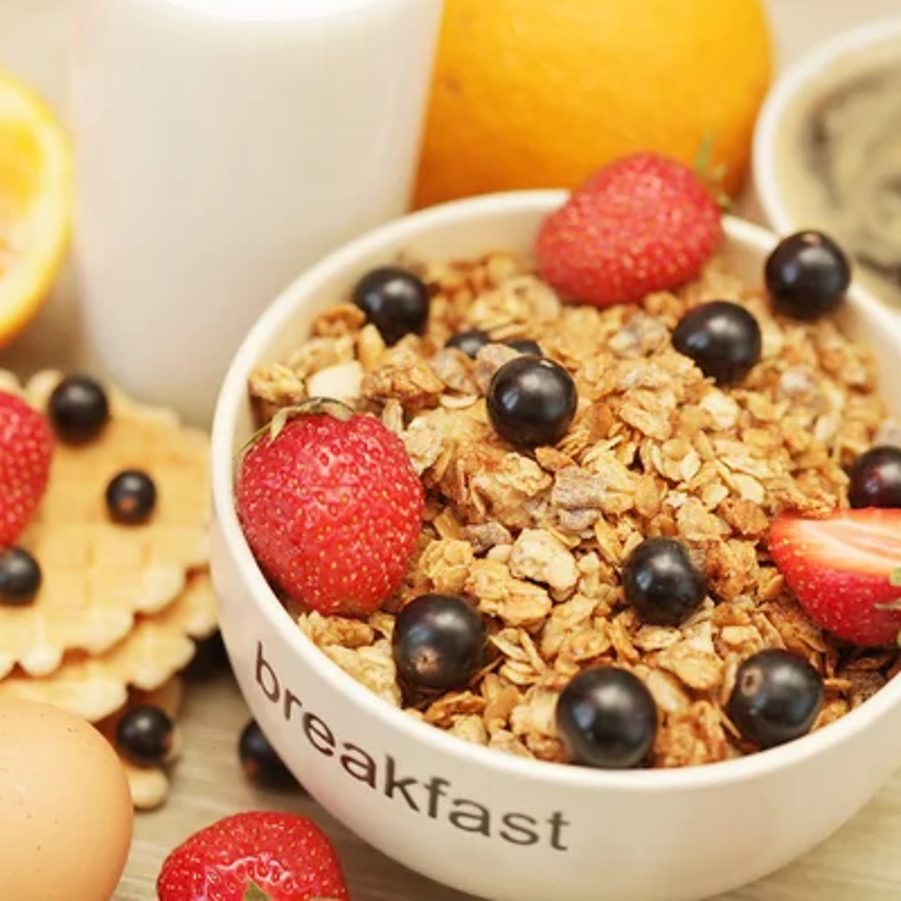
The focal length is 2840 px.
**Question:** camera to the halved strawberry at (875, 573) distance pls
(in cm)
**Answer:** 45.1 cm

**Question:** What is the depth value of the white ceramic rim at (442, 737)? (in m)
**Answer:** 0.440 m

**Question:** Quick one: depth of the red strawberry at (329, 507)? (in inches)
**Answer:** 17.8 in

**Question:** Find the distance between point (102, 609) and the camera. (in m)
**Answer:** 0.513 m

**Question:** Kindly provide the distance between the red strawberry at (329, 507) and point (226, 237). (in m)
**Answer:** 0.089 m

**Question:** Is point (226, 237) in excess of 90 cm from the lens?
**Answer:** nope

